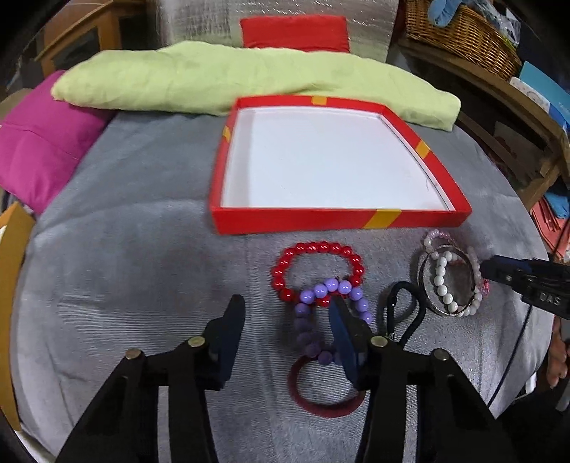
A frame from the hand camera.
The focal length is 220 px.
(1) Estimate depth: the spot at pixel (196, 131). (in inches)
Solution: 11.0 inches.
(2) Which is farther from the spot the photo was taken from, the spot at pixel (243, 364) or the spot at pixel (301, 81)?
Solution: The spot at pixel (301, 81).
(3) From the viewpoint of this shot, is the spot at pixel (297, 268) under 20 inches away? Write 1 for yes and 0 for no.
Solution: 1
